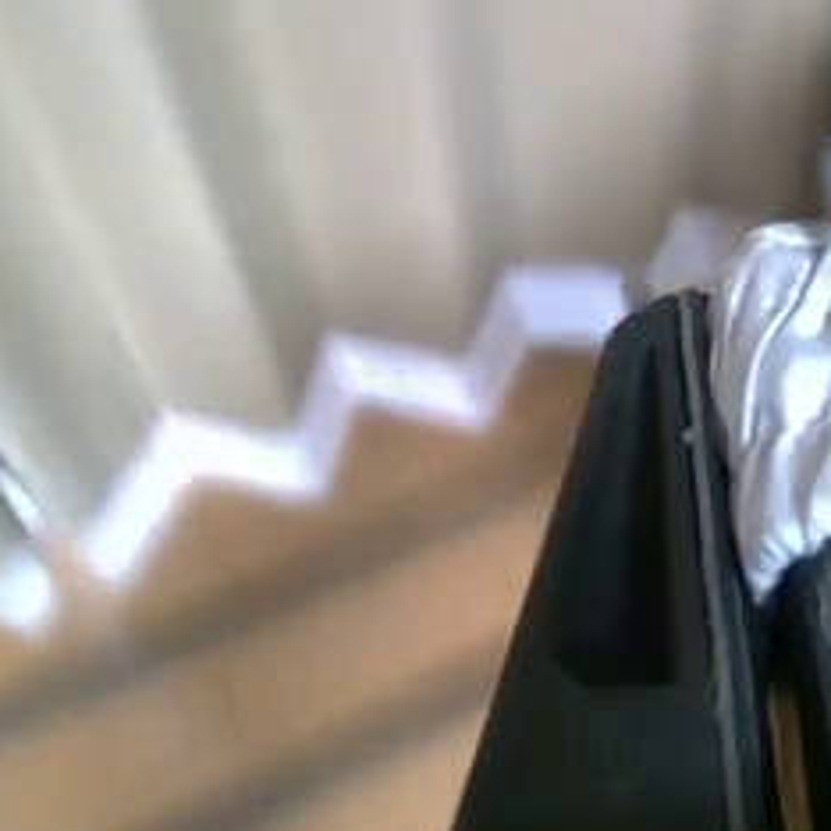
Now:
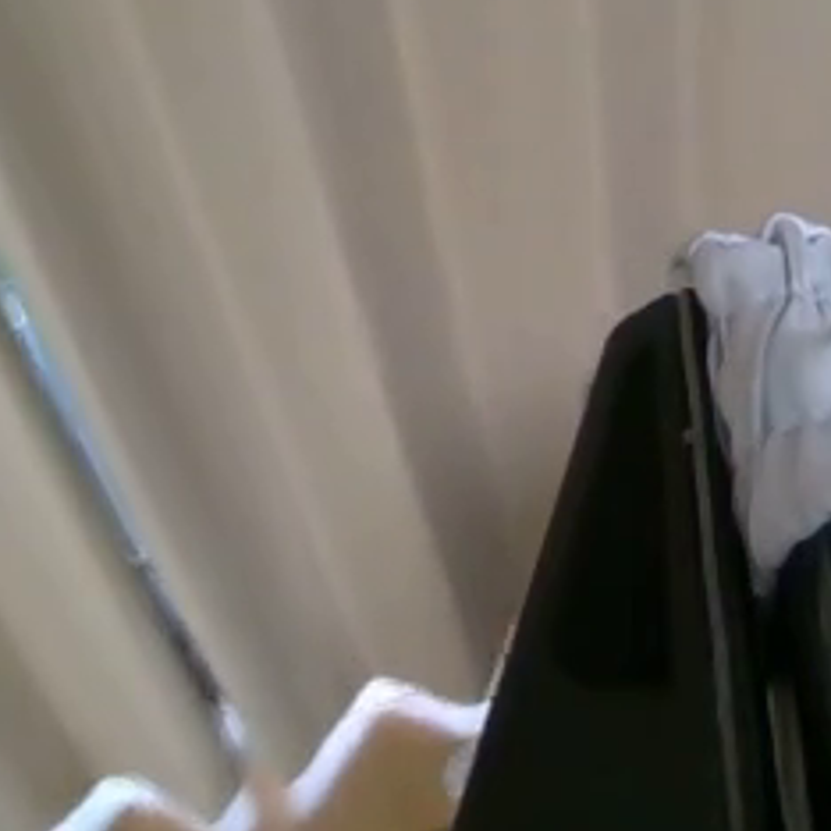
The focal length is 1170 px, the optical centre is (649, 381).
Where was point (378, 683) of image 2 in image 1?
[175, 419]
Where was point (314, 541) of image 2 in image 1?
[78, 252]
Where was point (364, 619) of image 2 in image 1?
[149, 347]
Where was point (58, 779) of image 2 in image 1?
out of view
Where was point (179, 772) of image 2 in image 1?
out of view
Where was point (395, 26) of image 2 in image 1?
out of view
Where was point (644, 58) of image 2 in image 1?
out of view
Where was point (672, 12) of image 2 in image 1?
out of view
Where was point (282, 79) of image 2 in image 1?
out of view
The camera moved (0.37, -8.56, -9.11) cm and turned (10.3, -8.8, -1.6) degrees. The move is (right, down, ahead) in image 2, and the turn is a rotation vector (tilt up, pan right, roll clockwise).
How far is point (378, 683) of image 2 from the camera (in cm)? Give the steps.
In image 1: (175, 419)
Lens distortion: small
With the camera's turn undone = (175, 419) rotated by (-10.3, 8.8, 1.6) degrees = (363, 616)
Disparity in y = 616 - 683 = -67 px
Pixels from centre = 616 - 381 = 235 px
Depth = (focal length * move down - pixels from centre * move ahead) / disparity = (1170 * (-8.56) - 235 * (-9.11)) / (-67) = (-10015.2 - (-2140.85)) / (-67) = -7874.35 / (-67) = 117.5 cm
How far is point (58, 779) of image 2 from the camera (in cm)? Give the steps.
In image 1: out of view, so can't triangulate
Depth: about 107.5 cm
